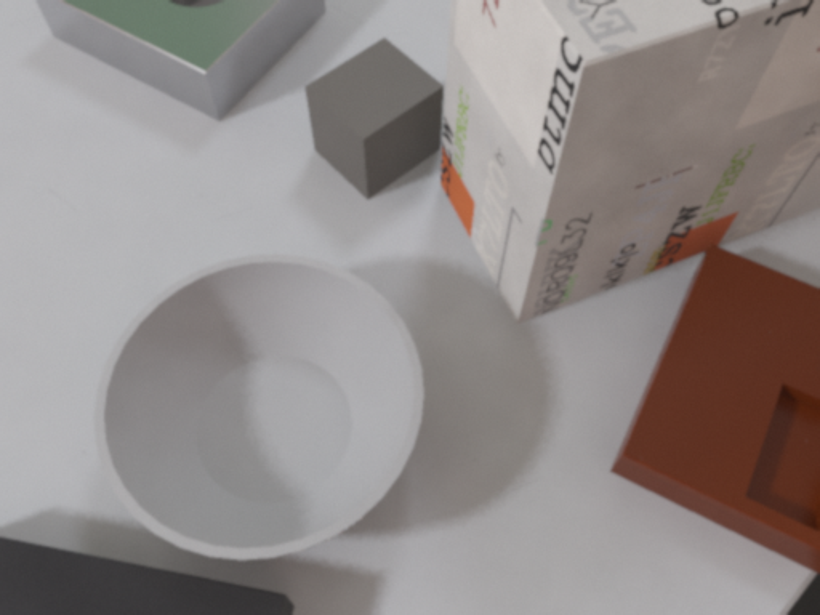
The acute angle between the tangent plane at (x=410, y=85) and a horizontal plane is 0 deg.
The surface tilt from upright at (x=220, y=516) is 46 deg.
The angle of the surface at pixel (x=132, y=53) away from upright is 0 deg.
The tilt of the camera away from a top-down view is 29 deg.
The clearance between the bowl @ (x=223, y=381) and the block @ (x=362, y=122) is 0.052 metres.
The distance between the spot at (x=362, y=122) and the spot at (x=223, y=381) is 0.106 metres.
